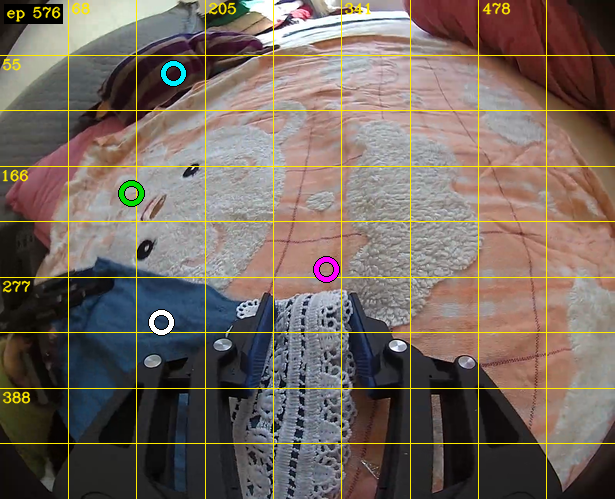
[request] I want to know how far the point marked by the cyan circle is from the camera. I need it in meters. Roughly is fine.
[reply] 0.48 m
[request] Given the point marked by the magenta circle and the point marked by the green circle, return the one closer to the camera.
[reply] The point marked by the magenta circle
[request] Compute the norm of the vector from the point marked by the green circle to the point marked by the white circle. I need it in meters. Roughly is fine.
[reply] 0.30 m
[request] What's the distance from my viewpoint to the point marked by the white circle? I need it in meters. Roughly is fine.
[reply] 0.12 m
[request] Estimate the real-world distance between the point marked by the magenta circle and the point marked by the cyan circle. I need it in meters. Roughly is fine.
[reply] 0.75 m
